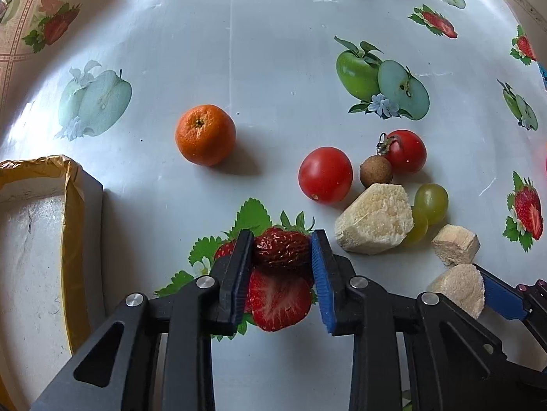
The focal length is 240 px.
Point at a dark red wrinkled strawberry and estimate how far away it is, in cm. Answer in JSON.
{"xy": [280, 248], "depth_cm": 10.9}
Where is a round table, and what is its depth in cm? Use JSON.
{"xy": [254, 48], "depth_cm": 17.0}
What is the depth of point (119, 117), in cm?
14.9
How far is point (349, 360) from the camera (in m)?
0.10
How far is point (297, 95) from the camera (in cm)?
16.4
